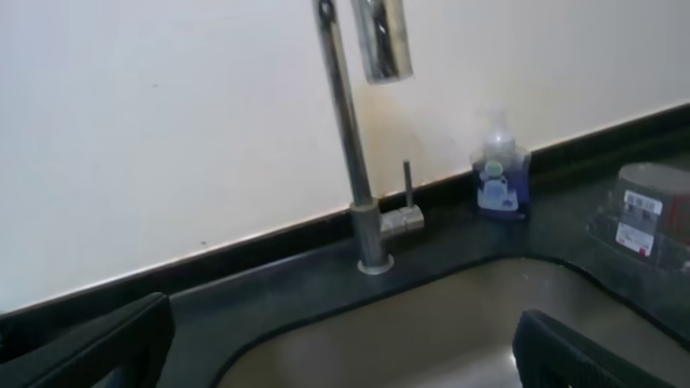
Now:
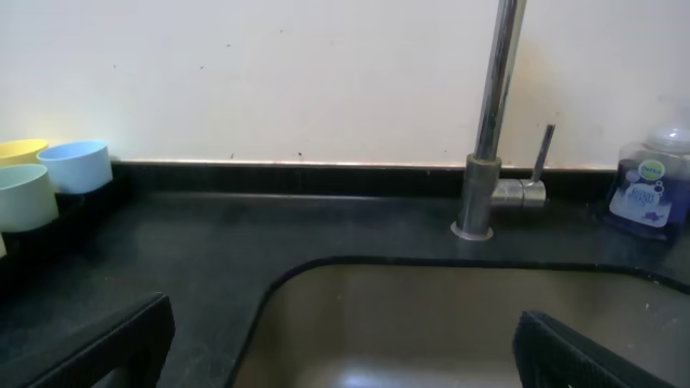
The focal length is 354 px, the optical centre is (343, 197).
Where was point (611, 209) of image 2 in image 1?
[479, 204]
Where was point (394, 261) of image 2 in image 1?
[316, 318]
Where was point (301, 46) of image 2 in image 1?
[171, 148]
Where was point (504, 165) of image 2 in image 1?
[386, 195]
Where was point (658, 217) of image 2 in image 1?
[511, 202]
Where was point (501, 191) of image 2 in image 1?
[387, 225]
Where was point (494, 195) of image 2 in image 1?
[382, 230]
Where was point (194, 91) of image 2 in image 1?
[73, 217]
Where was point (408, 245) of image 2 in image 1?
[325, 297]
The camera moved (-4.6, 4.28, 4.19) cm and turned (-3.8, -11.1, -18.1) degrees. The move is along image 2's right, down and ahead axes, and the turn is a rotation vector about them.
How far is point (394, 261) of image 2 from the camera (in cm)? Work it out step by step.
Match in image 1: (316, 318)
Lens distortion: small
Corrected for the turn = (316, 318) rotated by (3.8, 11.1, 18.1) degrees = (352, 289)
Shift in x = 352 − 394 = -42 px
Pixels from centre = 352 − 343 = 9 px
Depth = (focal length × move right − pixels from centre × move ahead) / shift = (354 × (-4.6) − 9 × 4.19) / (-42) = (-1628.4 − 37.71) / (-42) = -1666.11 / (-42) = 39.7 cm
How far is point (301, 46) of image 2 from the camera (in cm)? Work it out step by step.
Match in image 1: (171, 148)
Lens distortion: small
Corrected for the turn = (171, 148) rotated by (3.8, 11.1, 18.1) degrees = (272, 90)
Shift in y = 90 − 46 = 44 px
Pixels from centre = 90 − 197 = -107 px
Depth = (focal length × move down − pixels from centre × move ahead) / shift = (354 × 4.28 − (-107) × 4.19) / 44 = (1515.12 − (-448.33)) / 44 = 1963.45 / 44 = 44.6 cm
